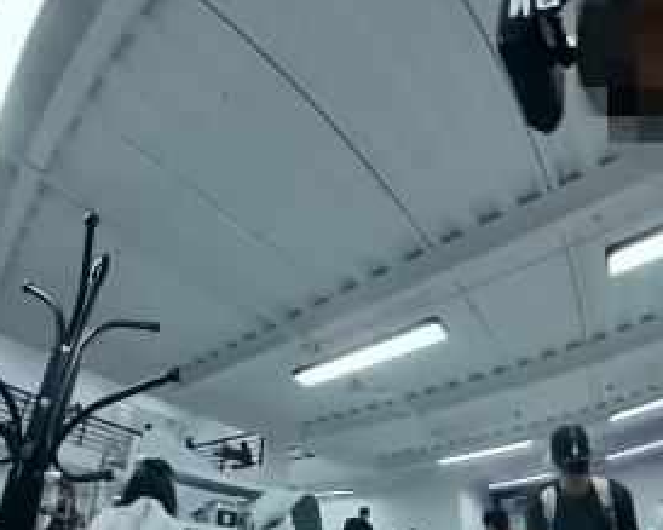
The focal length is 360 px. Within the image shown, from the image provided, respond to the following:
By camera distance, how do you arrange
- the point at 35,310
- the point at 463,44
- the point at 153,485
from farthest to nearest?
the point at 35,310
the point at 463,44
the point at 153,485

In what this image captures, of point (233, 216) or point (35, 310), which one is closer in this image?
point (233, 216)

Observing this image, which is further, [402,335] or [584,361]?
[584,361]

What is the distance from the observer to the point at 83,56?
115.1 cm

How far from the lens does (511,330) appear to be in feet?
9.634

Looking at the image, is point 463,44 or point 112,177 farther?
point 112,177

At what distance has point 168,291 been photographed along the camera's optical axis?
2423mm

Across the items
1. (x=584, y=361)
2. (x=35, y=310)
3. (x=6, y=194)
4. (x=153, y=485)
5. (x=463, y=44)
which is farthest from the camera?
(x=584, y=361)

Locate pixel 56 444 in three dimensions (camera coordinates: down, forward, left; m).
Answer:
(0.240, 0.379, 0.385)

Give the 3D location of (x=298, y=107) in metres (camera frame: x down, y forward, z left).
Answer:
(-0.698, 1.620, 0.127)

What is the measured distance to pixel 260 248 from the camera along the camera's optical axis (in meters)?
2.203

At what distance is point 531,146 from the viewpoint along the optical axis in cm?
179.3

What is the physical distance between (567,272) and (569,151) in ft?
3.173

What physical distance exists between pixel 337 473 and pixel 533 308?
3.173 meters

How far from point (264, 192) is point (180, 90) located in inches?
25.75

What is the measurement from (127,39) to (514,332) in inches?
126.43

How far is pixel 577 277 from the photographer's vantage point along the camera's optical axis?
2470 millimetres

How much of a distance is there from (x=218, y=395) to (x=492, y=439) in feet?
11.870

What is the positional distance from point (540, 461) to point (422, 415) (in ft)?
7.127

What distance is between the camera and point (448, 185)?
6.429 ft

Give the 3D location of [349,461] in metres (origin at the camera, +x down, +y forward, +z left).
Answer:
(2.560, 4.405, -0.318)

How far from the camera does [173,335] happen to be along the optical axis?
110.95 inches

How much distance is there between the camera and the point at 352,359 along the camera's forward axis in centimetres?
248.4
